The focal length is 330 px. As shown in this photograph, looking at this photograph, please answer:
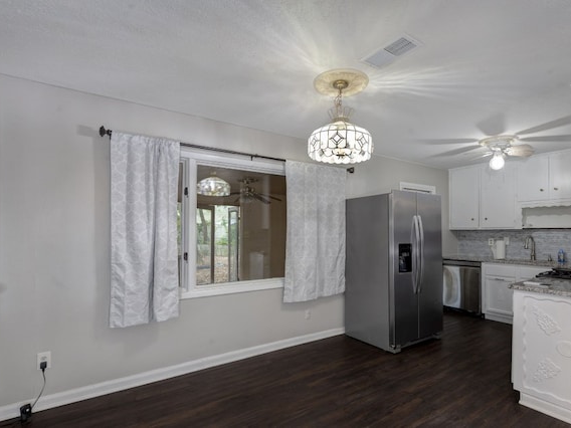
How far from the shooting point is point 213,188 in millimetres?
3433

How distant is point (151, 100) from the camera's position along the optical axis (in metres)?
2.91

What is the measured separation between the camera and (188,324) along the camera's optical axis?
3155 mm

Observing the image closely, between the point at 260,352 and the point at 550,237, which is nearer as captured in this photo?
the point at 260,352

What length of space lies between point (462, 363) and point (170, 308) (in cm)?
293

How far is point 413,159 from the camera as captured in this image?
196 inches

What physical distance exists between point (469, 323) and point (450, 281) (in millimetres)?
746

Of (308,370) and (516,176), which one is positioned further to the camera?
(516,176)

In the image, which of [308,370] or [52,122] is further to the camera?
[308,370]

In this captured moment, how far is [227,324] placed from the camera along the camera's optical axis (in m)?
3.37

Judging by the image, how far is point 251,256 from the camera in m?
3.66

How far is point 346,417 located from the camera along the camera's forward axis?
93.3 inches

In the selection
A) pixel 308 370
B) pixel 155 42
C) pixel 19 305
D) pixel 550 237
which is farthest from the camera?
pixel 550 237

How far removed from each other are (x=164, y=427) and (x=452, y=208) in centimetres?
532

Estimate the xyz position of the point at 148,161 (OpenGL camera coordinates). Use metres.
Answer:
(-1.21, 0.47, -2.92)

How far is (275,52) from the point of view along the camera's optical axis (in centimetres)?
204

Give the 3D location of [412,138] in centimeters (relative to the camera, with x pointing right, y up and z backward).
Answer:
(154, 92, -388)

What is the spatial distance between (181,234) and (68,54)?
1.68 metres

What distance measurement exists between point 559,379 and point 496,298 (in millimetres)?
2531

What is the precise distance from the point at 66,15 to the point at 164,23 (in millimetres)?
490

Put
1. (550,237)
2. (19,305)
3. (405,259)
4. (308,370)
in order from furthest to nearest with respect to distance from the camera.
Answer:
(550,237) > (405,259) > (308,370) > (19,305)

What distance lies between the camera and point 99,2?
164 centimetres

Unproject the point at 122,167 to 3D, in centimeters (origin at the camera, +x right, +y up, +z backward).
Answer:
(-137, 39, -279)
